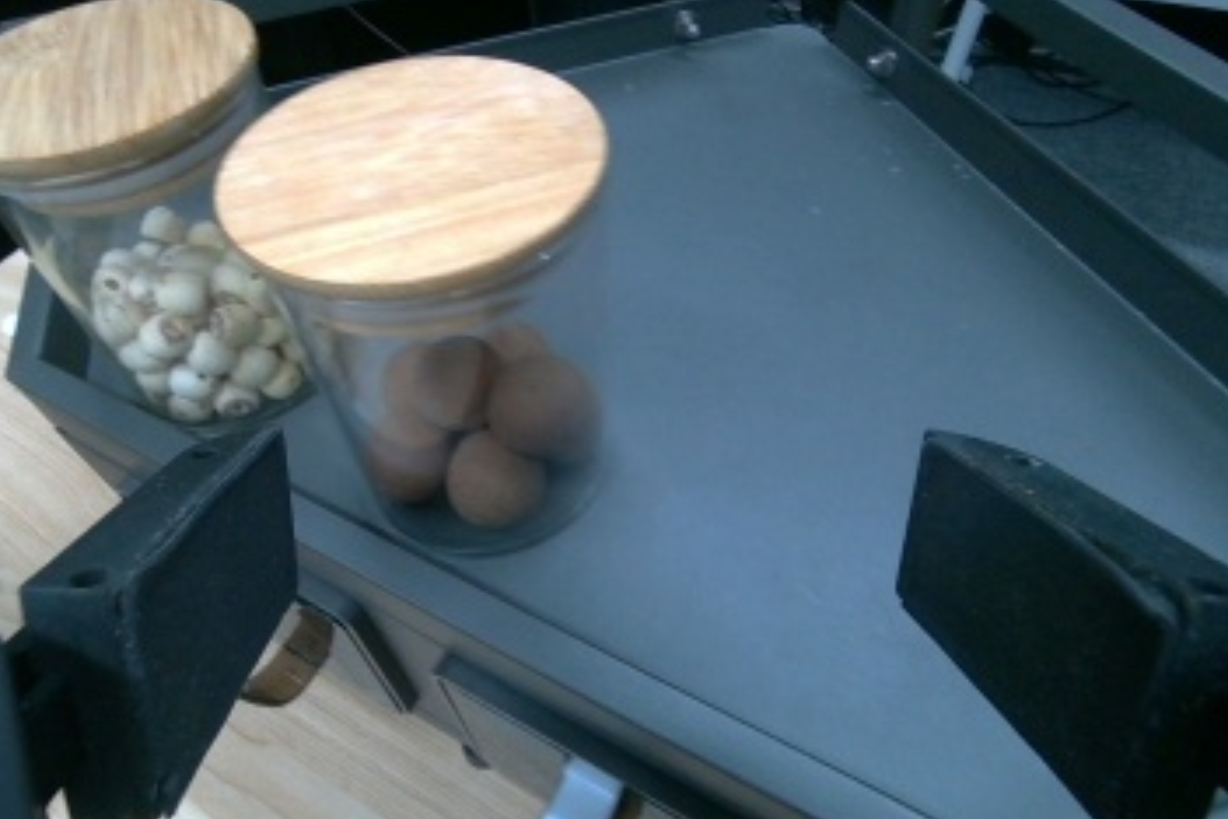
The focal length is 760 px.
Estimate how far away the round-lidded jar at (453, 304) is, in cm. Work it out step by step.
Physical size ≈ 5.6 cm
Opposite edges: (288, 304), (600, 304)
Apparent size = 600 - 288 = 312 px
Distance = focal length · physical size / apparent size = 760 · 5.6 / 312 = 13.6 cm
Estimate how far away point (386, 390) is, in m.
0.14
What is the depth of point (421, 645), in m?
0.18
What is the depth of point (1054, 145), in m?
1.45
